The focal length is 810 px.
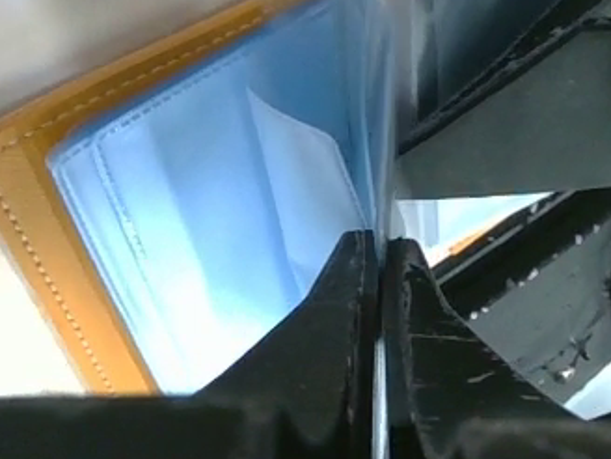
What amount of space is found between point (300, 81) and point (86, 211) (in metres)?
0.05

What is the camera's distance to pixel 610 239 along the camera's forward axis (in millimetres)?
316

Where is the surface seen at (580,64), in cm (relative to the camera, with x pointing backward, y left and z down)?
(-16.5, -5.9, -3.5)

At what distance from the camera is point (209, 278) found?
0.18 m

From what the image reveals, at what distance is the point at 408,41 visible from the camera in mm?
169

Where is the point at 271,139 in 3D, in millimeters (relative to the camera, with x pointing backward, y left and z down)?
(-166, 7, -19)

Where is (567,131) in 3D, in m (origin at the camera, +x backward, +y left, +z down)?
(-0.181, -0.061, -0.023)

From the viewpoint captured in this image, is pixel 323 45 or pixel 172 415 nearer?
pixel 172 415

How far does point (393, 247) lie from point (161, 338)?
2.61 inches

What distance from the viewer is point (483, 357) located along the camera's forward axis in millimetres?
91

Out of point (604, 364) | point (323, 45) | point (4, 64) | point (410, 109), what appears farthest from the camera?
point (604, 364)

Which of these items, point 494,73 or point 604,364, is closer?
point 494,73

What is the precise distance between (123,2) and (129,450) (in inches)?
4.53

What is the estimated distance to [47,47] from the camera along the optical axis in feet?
0.44

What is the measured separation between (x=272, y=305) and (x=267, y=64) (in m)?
0.06

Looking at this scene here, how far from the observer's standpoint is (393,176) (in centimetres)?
19.1

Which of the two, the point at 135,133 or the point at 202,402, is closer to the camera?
the point at 202,402

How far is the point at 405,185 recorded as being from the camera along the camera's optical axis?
19.5cm

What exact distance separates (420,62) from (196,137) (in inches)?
2.07

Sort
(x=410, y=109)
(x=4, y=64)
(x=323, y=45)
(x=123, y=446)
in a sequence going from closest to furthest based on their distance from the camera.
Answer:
1. (x=123, y=446)
2. (x=4, y=64)
3. (x=323, y=45)
4. (x=410, y=109)

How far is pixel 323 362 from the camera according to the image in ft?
0.29

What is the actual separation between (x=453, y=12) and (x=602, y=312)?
0.22 metres

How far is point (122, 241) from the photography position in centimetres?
16.1
